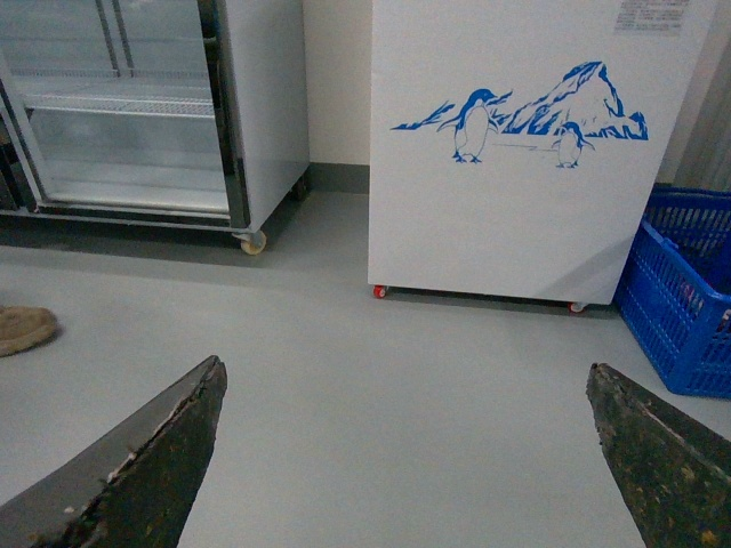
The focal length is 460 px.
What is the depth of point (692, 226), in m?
1.018
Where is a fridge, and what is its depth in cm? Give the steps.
Pixel: (523, 114)
Opposite edges: (371, 149), (662, 155)
Apparent size = sqrt((662 - 371)^2 + (155 - 149)^2) = 291 px
Real size: about 49.2 cm
Distance = focal length * real size / apparent size = 460 * 49.2 / 291 = 77.8 cm
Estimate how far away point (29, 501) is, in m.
0.060
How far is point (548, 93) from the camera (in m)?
0.724
